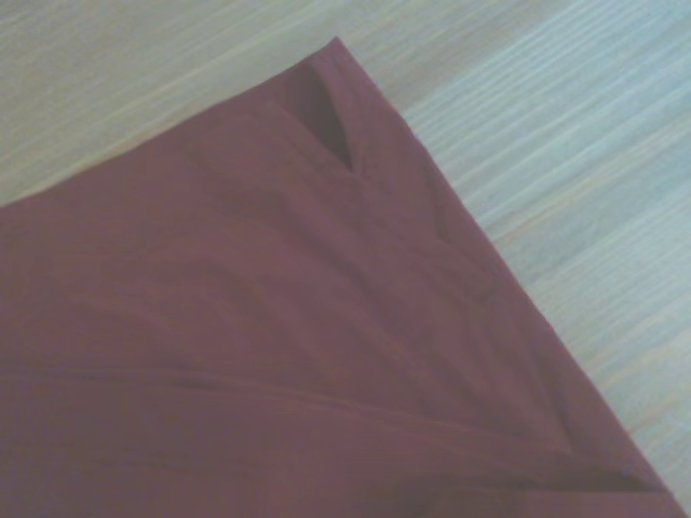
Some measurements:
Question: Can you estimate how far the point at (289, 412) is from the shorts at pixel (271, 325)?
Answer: 24 mm

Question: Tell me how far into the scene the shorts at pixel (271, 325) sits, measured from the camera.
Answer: 183 mm

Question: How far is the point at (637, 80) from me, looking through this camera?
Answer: 194 mm

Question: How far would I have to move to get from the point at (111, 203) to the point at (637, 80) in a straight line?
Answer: 154 mm

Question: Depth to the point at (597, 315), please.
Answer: 185 mm

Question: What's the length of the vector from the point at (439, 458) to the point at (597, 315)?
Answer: 59 mm

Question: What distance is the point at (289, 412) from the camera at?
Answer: 179 mm

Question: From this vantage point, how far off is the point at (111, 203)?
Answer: 186 mm

